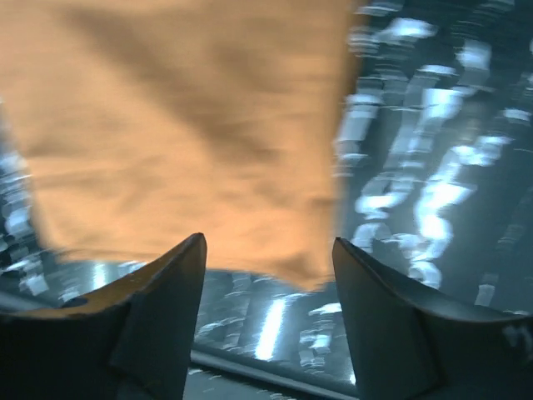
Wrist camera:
- the large orange-brown soft cloth napkin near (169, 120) side relative to gripper (left/right): left
- forward end effector travel left to the large orange-brown soft cloth napkin (inches): 4
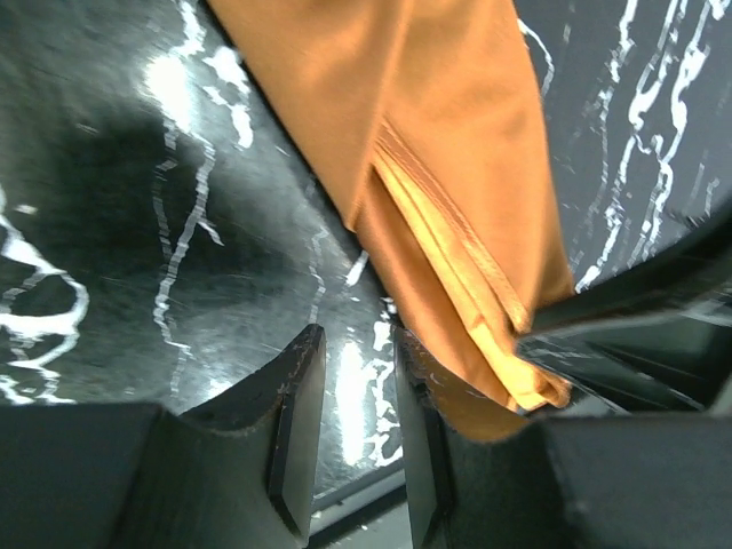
- the large orange-brown soft cloth napkin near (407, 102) side relative to gripper (left/right): right
- forward end effector travel left to the large orange-brown soft cloth napkin (inches): 2
